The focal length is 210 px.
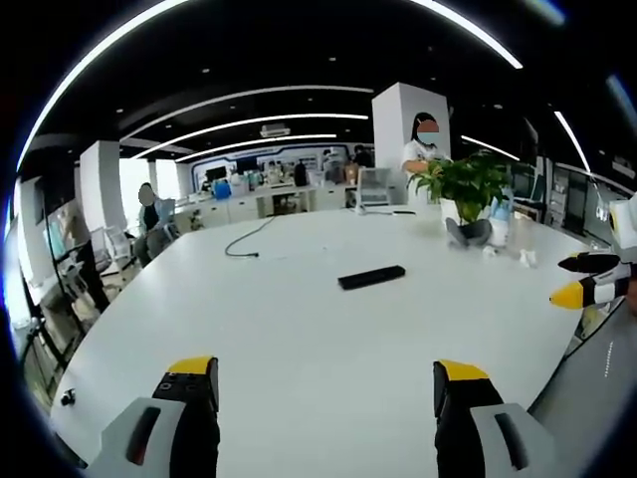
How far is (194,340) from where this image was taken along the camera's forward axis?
11.11 inches

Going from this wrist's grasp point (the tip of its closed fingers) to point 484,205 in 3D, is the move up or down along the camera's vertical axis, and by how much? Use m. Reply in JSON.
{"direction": "up", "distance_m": 0.223}

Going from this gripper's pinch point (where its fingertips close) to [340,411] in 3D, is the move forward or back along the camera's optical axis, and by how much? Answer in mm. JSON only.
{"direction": "forward", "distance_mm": 59}

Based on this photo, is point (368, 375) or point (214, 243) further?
point (214, 243)

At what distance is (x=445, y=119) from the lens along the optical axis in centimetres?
258.5

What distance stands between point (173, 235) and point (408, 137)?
3549 mm

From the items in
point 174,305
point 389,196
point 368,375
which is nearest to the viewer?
point 368,375

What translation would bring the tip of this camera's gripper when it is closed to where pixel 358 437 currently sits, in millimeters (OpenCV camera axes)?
(31, 129, 27)

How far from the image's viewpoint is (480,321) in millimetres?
281

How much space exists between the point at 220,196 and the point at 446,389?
3.633 meters

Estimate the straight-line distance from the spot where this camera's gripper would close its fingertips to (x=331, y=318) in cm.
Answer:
21.9

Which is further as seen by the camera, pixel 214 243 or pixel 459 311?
pixel 214 243

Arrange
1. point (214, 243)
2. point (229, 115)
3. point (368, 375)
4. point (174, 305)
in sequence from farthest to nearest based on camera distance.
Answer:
point (229, 115)
point (214, 243)
point (174, 305)
point (368, 375)

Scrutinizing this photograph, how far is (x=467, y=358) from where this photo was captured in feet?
0.725

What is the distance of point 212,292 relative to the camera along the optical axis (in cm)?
42.7

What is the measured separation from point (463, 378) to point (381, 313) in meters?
0.271

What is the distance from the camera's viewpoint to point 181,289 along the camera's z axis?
17.27 inches

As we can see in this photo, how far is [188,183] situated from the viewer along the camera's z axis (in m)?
4.630

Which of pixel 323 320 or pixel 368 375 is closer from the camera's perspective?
pixel 368 375

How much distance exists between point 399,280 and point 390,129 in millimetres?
3372

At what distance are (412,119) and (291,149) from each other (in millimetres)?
3517

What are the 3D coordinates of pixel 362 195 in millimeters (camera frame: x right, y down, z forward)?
(446, -836, 2772)

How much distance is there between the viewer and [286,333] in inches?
12.12

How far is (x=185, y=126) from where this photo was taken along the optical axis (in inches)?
127.73

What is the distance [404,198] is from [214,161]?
16.335 ft

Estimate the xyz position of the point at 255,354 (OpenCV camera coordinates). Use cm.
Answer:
(-10.7, 13.9, 26.6)

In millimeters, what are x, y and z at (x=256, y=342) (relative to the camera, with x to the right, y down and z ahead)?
(-112, 129, 289)
